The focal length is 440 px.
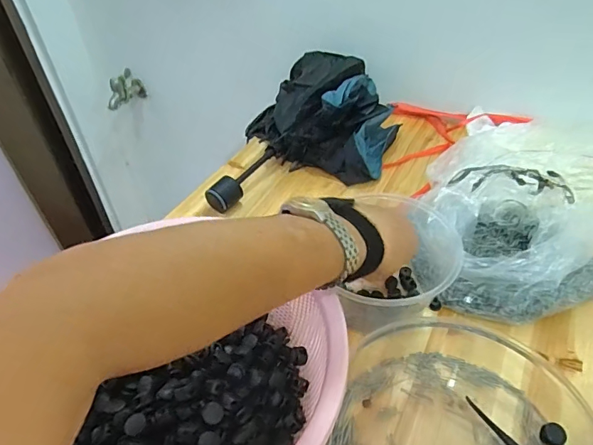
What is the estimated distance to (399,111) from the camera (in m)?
0.768

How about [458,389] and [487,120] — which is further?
[487,120]

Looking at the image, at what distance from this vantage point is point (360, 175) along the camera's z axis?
0.625 meters

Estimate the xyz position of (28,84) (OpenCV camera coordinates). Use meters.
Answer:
(-0.699, -0.358, 1.155)

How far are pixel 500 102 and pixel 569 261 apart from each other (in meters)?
0.428

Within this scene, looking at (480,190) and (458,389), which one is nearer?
(458,389)

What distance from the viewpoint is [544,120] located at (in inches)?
29.08

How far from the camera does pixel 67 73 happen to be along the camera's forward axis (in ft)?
3.769

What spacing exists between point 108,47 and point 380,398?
1.081 metres

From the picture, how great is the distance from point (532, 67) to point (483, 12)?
119 millimetres

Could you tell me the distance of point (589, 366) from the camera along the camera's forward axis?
40.8 cm

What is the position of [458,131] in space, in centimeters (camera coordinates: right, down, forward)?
(25.7, -14.5, 70.4)

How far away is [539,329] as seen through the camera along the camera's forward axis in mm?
438

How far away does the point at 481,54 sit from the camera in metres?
0.747

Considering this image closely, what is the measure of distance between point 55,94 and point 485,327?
1.201 m

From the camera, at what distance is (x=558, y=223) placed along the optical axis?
44.2 cm

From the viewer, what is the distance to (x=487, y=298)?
44.3cm

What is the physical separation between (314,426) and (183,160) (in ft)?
3.902

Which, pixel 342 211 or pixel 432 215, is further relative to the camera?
pixel 432 215

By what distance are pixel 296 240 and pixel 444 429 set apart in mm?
225

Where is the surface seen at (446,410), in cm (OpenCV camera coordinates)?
(12.9, 16.2, 38.2)

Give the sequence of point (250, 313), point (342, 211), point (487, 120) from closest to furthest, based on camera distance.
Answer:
point (250, 313) → point (342, 211) → point (487, 120)

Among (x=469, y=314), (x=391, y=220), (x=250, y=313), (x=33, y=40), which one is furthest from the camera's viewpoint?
(x=33, y=40)
